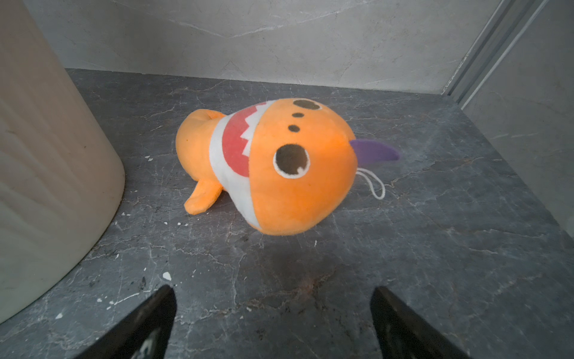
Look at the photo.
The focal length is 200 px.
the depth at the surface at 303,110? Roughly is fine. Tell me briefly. The surface at 303,110 lies at roughly 6 inches from the camera.
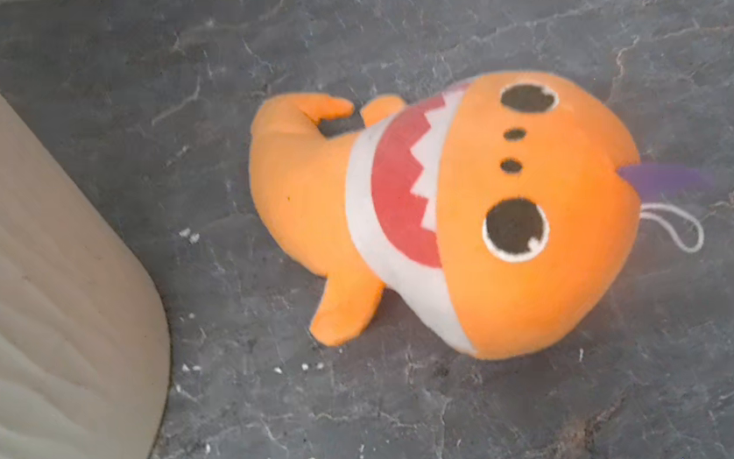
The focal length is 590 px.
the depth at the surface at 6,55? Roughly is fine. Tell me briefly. The surface at 6,55 lies at roughly 19 inches from the camera.
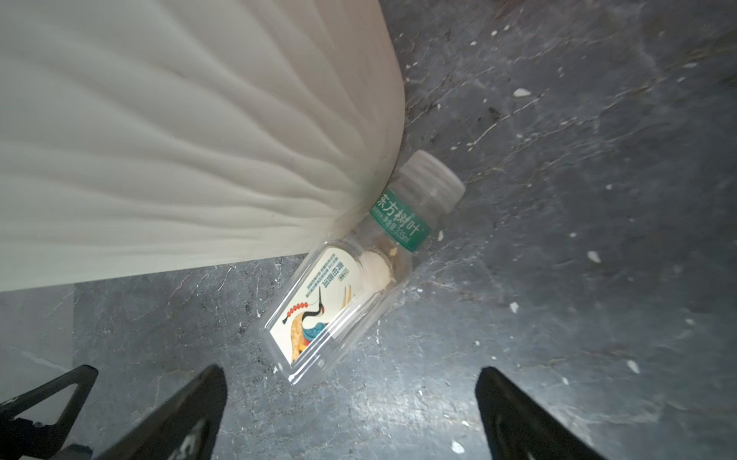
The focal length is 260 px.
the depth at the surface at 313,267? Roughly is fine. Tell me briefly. The surface at 313,267 lies at roughly 6 inches from the camera.
